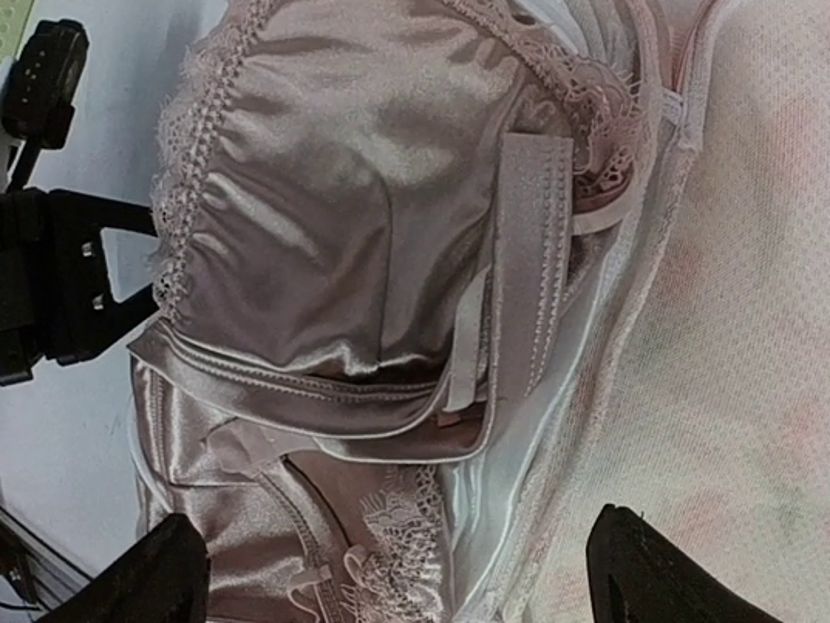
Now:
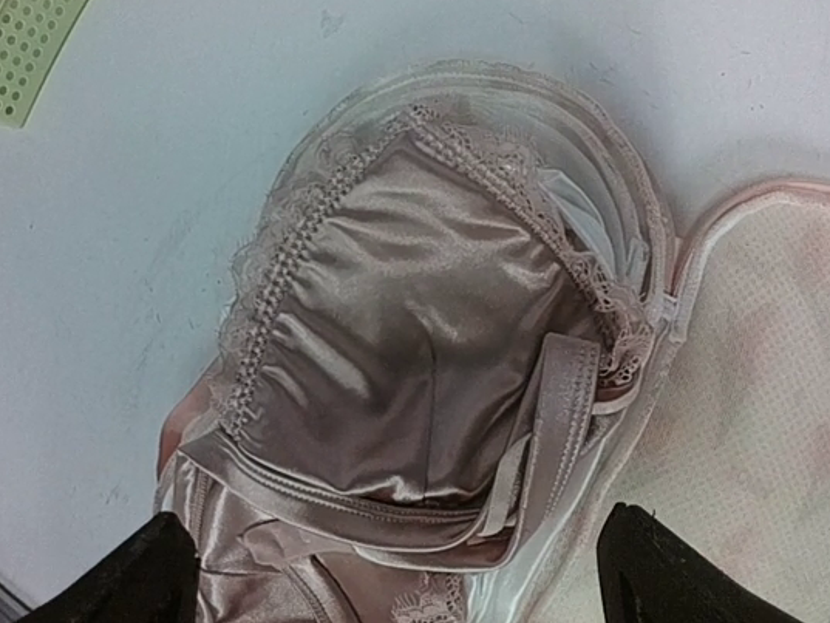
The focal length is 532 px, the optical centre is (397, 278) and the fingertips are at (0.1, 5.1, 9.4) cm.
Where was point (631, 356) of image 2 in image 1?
[616, 148]
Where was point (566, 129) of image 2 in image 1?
out of view
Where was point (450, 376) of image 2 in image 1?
[408, 218]
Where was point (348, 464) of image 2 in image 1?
[289, 334]
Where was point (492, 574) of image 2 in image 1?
[476, 464]
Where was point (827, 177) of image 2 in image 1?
out of view
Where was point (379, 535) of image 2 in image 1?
[329, 420]
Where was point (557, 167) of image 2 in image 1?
out of view
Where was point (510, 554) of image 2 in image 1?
[487, 433]
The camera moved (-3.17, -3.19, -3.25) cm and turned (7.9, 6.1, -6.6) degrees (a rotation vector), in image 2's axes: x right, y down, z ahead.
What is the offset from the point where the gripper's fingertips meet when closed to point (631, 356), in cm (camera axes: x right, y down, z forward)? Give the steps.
Same point in image 1: (616, 148)
Lens distortion: too large to triangulate
Depth by eye ≈ 15.0 cm
Right of the camera ≈ 7.1 cm
Down from the camera ≈ 2.4 cm
Offset = (right, down, depth) − fingertips = (7.1, 2.4, 15.0) − (0.1, 5.1, 9.4) = (7.0, -2.7, 5.6) cm
Between the fingers? no
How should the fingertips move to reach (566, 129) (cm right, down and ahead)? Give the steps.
Same point in image 1: out of view, so can't triangulate
Depth by eye ≈ 18.5 cm
Right of the camera ≈ 6.3 cm
Down from the camera ≈ -5.5 cm
Offset = (right, down, depth) − fingertips = (6.3, -5.5, 18.5) − (0.1, 5.1, 9.4) = (6.2, -10.6, 9.1) cm
Between the fingers? no
